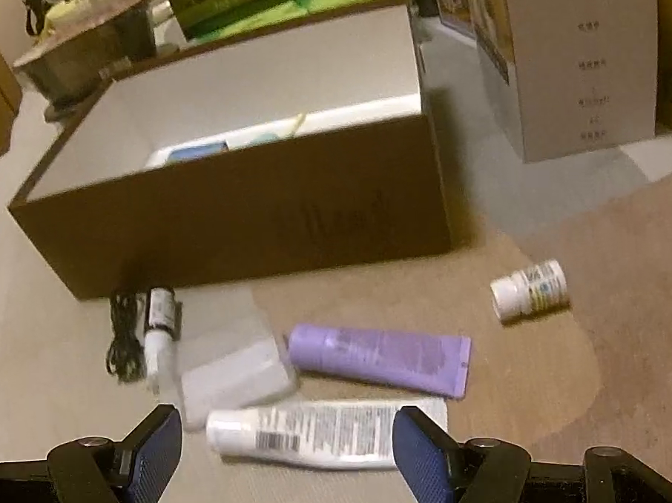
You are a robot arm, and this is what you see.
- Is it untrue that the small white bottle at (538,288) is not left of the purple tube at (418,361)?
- No.
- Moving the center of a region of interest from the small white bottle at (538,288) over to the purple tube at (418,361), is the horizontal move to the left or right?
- Left.
